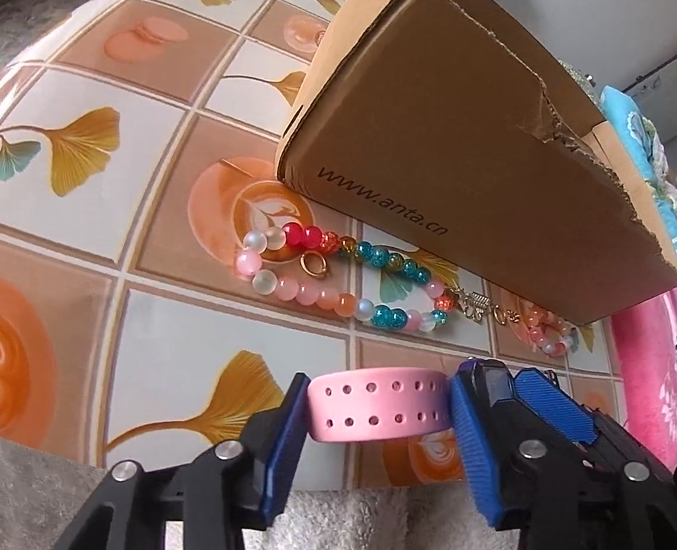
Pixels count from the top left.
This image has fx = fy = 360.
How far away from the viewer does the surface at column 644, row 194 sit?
25.1 centimetres
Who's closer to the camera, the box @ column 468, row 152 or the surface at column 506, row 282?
the box @ column 468, row 152
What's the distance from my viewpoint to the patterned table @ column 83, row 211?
12.2 centimetres
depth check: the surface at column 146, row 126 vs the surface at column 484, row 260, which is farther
the surface at column 484, row 260
